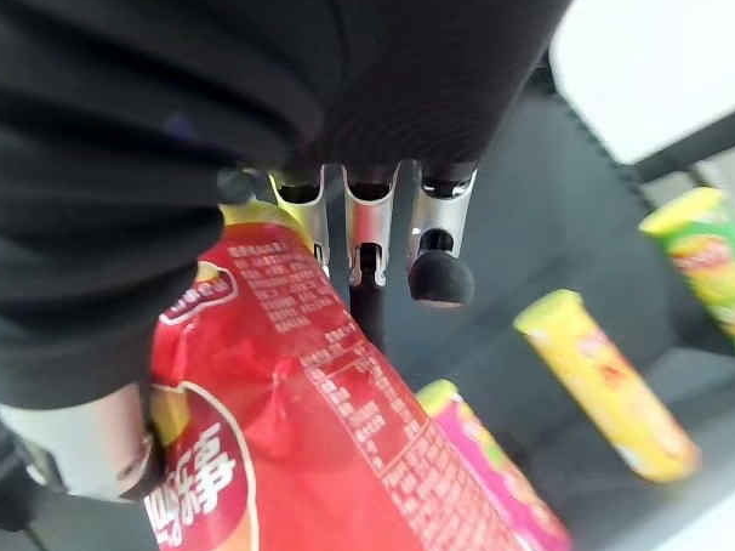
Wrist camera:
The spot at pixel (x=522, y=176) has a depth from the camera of 0.53 m.
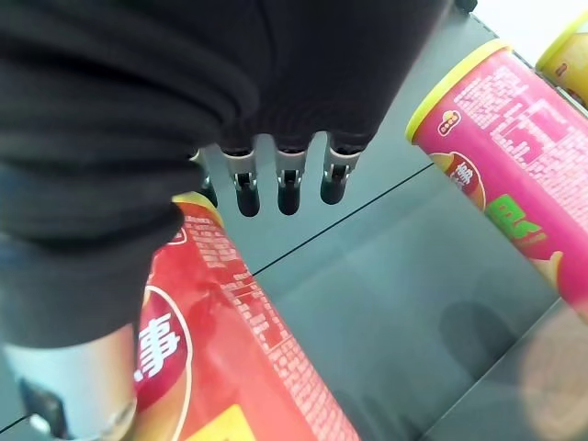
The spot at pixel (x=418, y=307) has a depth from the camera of 0.29 m.
